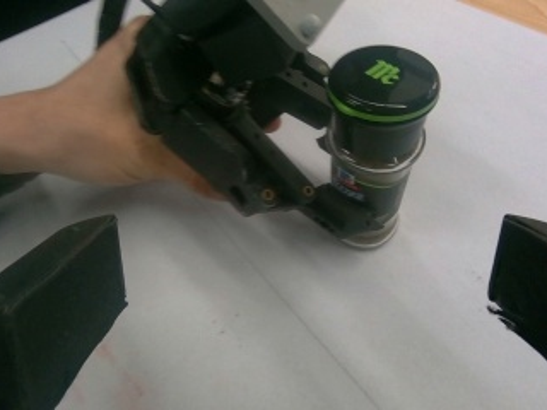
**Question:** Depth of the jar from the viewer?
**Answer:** 142 mm from the camera.

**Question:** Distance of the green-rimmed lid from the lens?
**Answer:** Around 134 mm.

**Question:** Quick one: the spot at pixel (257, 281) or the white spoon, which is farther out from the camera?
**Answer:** I don't see any white spoon in this image.

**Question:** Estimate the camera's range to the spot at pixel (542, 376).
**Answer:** The camera is 171 mm from the spot at pixel (542, 376).

